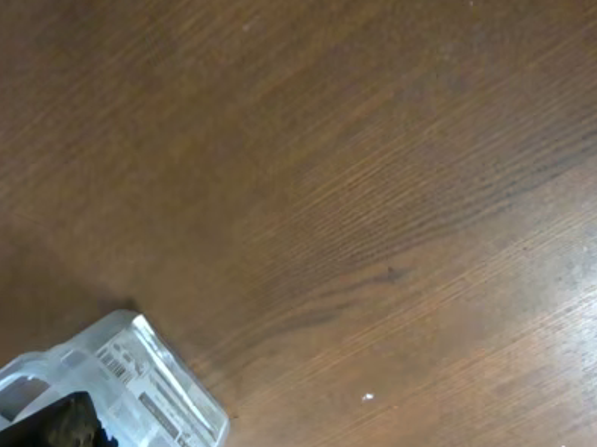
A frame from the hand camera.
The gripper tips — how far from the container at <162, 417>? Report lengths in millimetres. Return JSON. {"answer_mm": 208}
